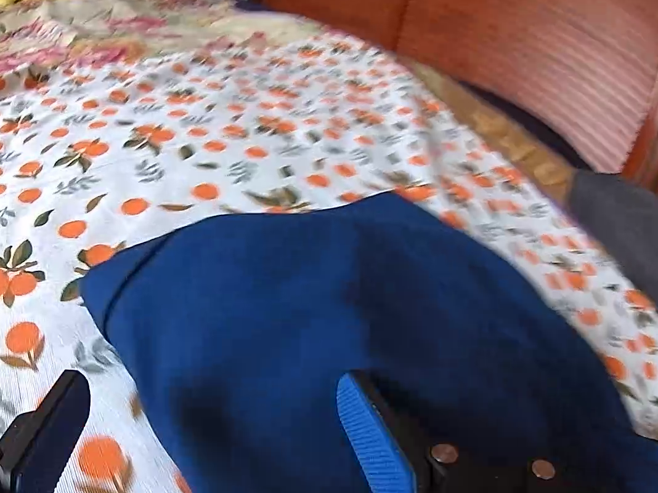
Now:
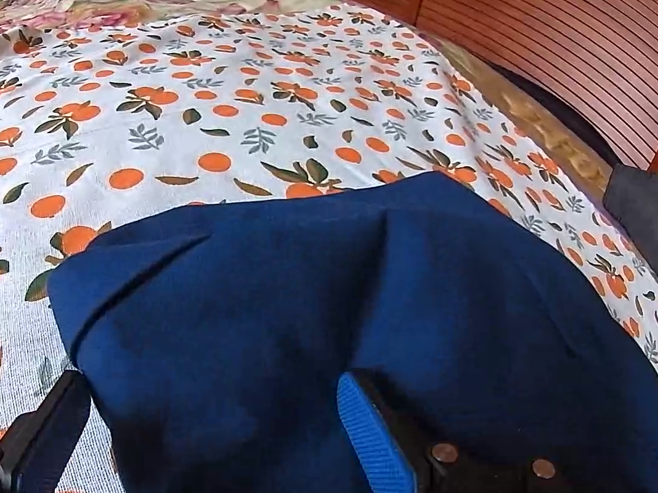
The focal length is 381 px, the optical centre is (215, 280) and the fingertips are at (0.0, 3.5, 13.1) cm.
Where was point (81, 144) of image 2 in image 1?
[95, 177]
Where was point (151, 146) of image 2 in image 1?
[154, 178]
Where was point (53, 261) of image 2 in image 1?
[81, 271]
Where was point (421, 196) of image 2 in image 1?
[376, 212]
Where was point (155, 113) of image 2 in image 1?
[156, 149]
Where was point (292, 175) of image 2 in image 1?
[270, 200]
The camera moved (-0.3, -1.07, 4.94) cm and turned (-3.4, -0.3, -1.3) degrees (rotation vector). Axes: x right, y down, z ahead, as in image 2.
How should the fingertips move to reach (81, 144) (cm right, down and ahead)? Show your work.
In image 1: (95, 177)
Lens distortion: too large to triangulate
Depth ~ 21.4 cm
Right of the camera ~ -8.3 cm
Down from the camera ~ -8.4 cm
Offset = (right, down, depth) - fingertips = (-8.3, -8.4, 21.4) - (0.0, 3.5, 13.1) = (-8.3, -11.9, 8.3) cm
Would closing now pinch that exact spot? no
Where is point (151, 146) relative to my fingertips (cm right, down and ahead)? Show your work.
In image 1: (154, 178)
Lens distortion: small
Without the rotation = (154, 178) rotated by (3.4, 0.3, 1.3) degrees = (158, 152)
Shift in x = 158 - 151 = 7 px, too small to triangulate
Depth ~ 21.6 cm
Right of the camera ~ -3.8 cm
Down from the camera ~ -8.1 cm
Offset = (right, down, depth) - fingertips = (-3.8, -8.1, 21.6) - (0.0, 3.5, 13.1) = (-3.8, -11.6, 8.5) cm
Would closing now pinch that exact spot? no
